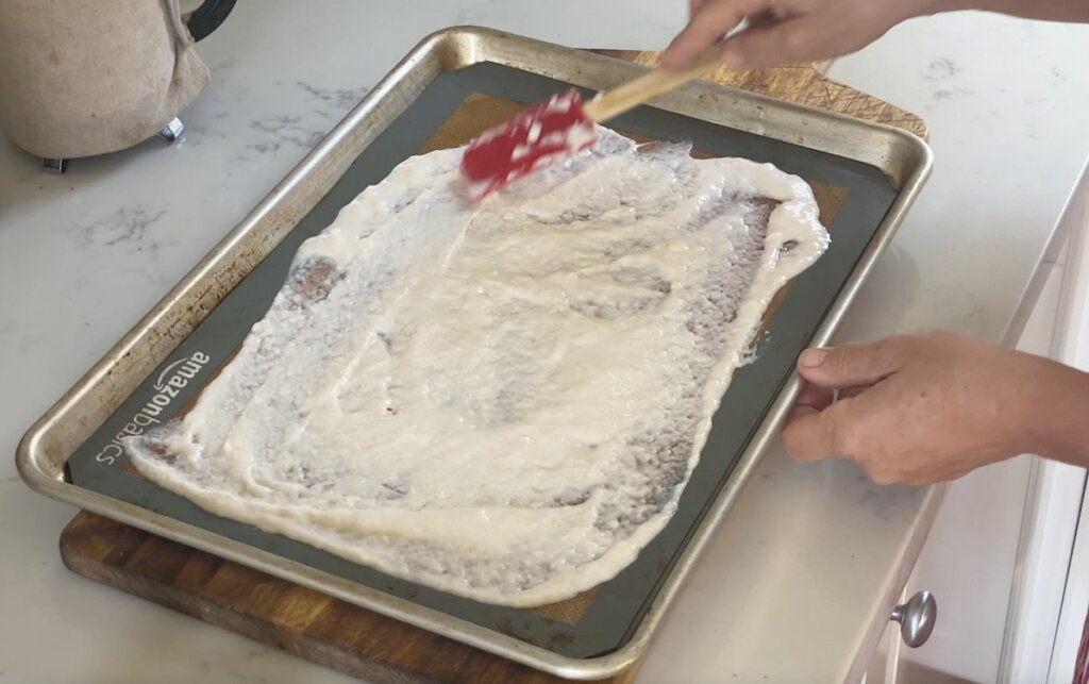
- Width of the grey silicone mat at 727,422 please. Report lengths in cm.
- About 32.3 cm across.
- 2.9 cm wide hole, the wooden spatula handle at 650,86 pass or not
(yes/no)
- Yes
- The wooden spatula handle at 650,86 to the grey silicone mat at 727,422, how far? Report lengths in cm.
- 21.0 cm or so.
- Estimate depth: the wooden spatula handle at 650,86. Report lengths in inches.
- I'd say 43.0 in.
